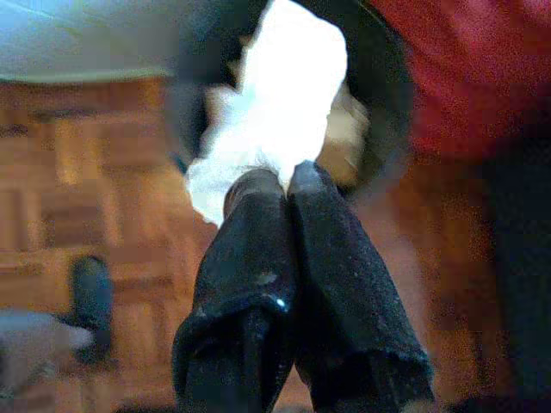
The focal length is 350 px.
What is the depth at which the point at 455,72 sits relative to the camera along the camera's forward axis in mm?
375

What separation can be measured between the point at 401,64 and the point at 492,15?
3.81 inches

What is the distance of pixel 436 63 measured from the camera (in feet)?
1.219

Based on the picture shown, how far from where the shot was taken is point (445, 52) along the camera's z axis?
0.353 metres

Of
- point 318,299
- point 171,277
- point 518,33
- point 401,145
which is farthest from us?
point 171,277

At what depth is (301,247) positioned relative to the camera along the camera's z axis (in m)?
0.061

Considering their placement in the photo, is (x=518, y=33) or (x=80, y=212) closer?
(x=518, y=33)

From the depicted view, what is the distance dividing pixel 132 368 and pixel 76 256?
227 mm

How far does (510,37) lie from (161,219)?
0.568 meters

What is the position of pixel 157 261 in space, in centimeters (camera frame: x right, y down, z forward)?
(-21.9, 10.8, 63.8)

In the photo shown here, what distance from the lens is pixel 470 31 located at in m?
0.324

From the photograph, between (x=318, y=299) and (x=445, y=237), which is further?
(x=445, y=237)

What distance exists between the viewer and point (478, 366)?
0.646 metres

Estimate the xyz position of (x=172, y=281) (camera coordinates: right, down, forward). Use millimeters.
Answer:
(-189, 145, 633)

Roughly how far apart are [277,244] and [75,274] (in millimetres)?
696

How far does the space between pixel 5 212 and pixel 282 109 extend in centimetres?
74.3

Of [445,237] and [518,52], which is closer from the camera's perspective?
[518,52]

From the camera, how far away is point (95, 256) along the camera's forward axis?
2.093ft

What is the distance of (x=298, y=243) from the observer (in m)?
0.062

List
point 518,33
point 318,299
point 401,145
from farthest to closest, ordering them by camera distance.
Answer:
point 401,145, point 518,33, point 318,299

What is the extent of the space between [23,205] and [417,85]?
27.38 inches

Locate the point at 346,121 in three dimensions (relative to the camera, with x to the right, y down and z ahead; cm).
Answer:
(8.7, -10.0, 42.9)

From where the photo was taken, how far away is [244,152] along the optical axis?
0.317 ft
